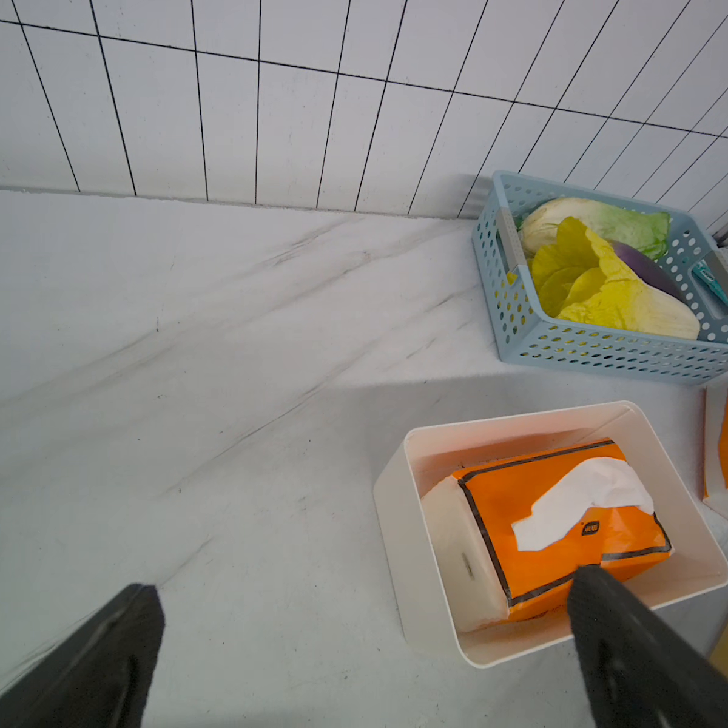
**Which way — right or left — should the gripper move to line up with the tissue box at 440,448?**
Right

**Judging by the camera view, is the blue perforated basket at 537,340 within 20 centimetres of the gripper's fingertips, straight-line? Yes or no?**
No

